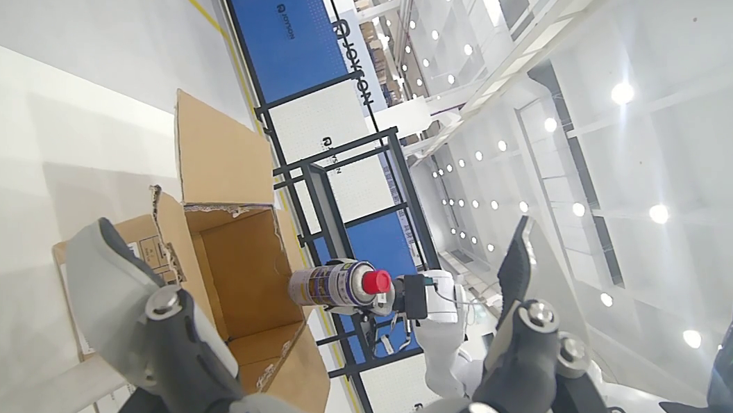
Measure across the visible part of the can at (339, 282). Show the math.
Physical size: about 6.7 cm
Edges: (339, 263), (339, 306)
Size in pixels = 306 - 263 = 43 px
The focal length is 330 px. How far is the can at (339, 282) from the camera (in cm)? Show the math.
Distance from the camera = focal length * physical size / size in pixels = 330 * 6.7 / 43 = 51.4 cm
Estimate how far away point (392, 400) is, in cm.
340.8
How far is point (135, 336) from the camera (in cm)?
8.1
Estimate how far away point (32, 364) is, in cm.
28.7
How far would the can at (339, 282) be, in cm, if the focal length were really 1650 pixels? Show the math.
Distance from the camera = focal length * physical size / size in pixels = 1650 * 6.7 / 43 = 257.1 cm
